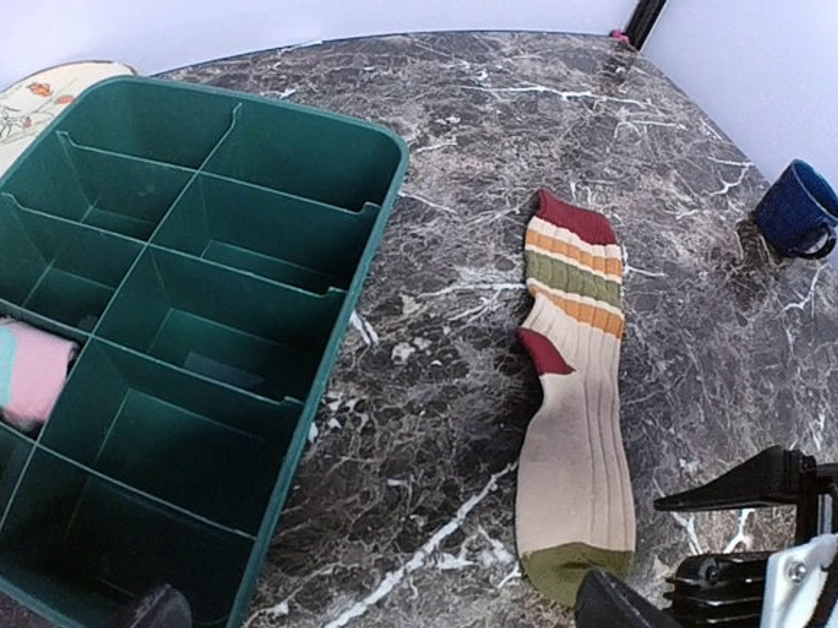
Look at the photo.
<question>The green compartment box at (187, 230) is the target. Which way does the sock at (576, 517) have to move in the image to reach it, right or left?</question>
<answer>left</answer>
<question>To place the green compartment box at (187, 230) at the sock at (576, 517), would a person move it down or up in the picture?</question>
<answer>down</answer>
